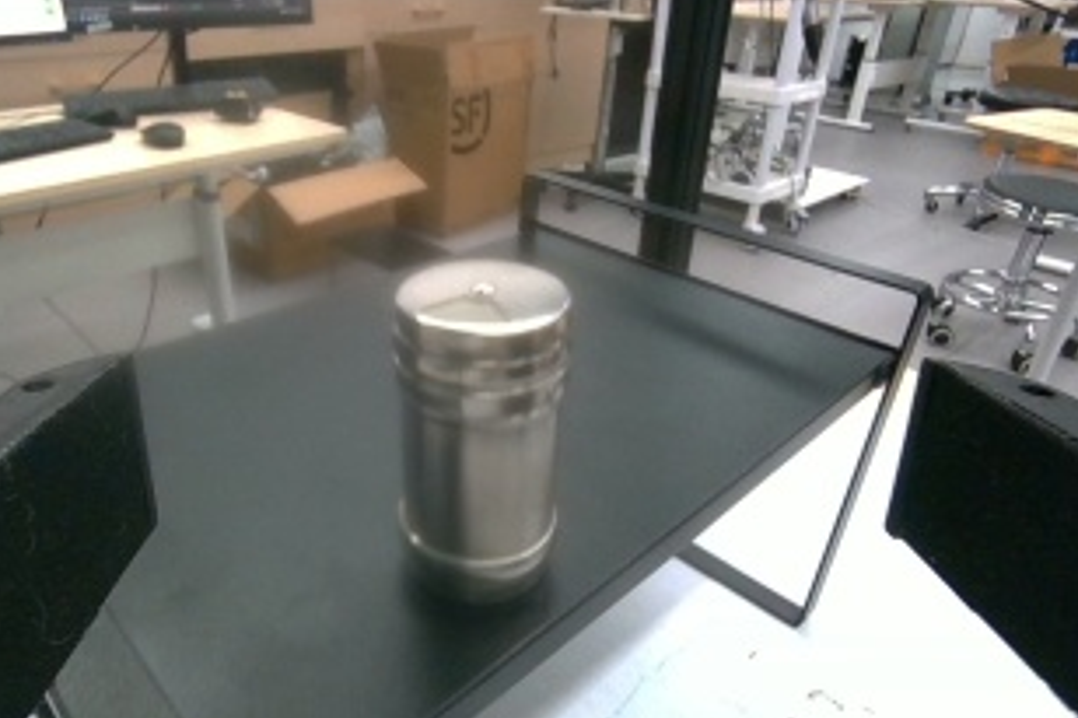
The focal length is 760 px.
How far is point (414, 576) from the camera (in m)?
0.20
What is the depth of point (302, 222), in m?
2.21
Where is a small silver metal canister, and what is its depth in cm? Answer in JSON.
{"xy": [481, 309], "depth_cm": 16.4}
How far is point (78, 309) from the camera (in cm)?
219.0
